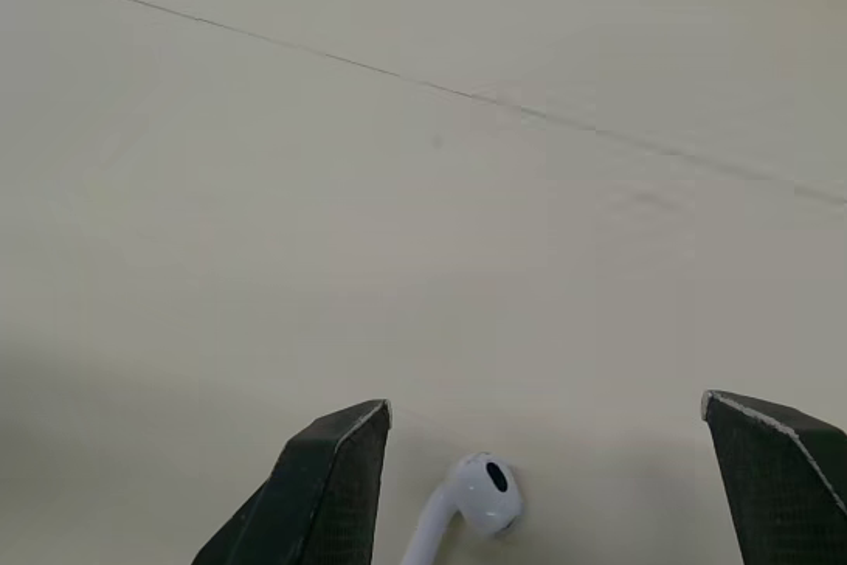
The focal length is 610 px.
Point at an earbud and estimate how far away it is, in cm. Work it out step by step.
Location: (477, 489)
Endpoints: (410, 543), (513, 475)
Span in the image = sqrt((513 - 410)**2 + (543 - 475)**2) = 123 px
Real span ~ 2.6 cm
Distance = focal length * real span / span in the image = 610 * 2.6 / 123 = 12.9 cm
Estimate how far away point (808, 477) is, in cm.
7.0
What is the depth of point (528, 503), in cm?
13.3
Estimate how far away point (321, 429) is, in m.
0.082
